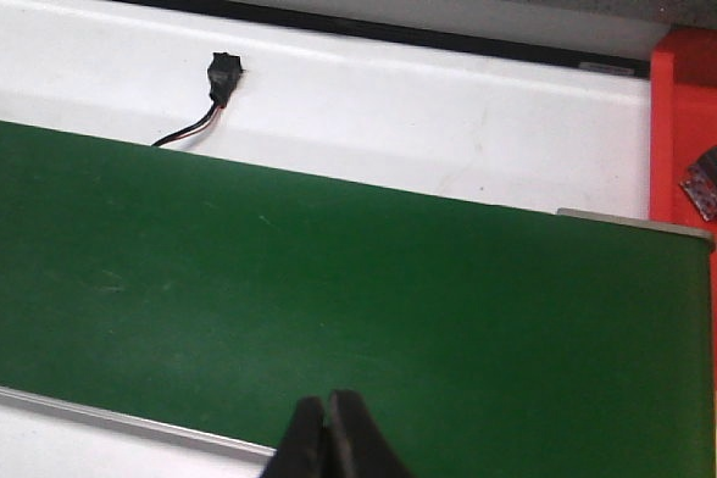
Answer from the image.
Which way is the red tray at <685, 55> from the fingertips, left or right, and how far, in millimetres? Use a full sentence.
The off-center distance of the red tray at <685, 55> from the gripper centerline is 238 millimetres right.
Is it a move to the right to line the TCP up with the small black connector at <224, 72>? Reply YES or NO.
NO
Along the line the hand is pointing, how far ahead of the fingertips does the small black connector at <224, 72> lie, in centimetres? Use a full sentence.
Measured along the approach axis, the fingertips are short of the small black connector at <224, 72> by 36.4 centimetres.
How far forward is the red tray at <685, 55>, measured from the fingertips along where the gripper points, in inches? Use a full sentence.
Counting only the direction the gripper points, the red tray at <685, 55> is ahead of the jaw tips by 13.3 inches.
